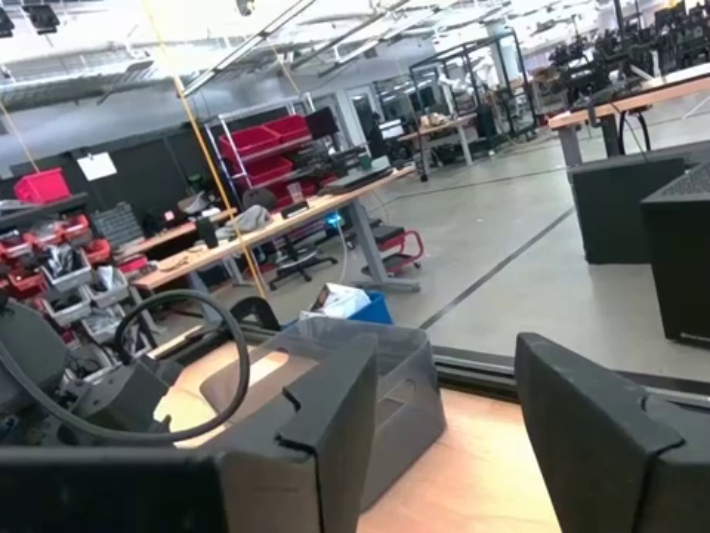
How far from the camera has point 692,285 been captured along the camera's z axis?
148.8cm

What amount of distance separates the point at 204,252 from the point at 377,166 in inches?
45.81

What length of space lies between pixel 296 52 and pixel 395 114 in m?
1.27

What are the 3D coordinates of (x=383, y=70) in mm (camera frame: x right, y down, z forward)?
(343, -2270, 5552)

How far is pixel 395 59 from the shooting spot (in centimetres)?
554.7

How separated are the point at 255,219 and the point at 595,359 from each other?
6.213 ft

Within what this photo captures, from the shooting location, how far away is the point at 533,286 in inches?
99.74

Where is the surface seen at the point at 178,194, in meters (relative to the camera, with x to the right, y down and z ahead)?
(-1.767, -0.722, 5.009)

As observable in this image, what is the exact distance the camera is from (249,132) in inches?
205.33

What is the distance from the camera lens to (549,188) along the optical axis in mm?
4258

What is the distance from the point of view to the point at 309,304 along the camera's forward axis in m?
3.53

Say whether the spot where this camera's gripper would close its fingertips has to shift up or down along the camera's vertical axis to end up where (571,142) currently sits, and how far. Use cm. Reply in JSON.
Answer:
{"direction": "up", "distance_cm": 67.3}

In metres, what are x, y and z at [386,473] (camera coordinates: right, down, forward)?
(0.023, 0.148, 0.342)

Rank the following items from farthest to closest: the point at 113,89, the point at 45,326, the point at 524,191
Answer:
the point at 113,89
the point at 524,191
the point at 45,326

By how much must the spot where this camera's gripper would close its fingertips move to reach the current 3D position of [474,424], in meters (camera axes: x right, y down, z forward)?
(0.075, 0.107, 0.269)

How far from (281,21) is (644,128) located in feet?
12.39

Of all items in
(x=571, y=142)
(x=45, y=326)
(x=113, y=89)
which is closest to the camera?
(x=45, y=326)

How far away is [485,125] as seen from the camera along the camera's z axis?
18.080ft

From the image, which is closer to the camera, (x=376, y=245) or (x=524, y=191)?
(x=376, y=245)

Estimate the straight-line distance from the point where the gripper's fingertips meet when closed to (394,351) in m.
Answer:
0.32

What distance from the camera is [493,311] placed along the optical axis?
2435 millimetres

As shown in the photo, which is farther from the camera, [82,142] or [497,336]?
[82,142]

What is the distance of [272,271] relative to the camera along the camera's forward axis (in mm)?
4445

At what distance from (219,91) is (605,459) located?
5673mm

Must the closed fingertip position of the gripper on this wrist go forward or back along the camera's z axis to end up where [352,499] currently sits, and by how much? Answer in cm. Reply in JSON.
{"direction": "back", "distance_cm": 2.7}

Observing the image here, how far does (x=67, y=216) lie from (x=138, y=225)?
2.51 meters
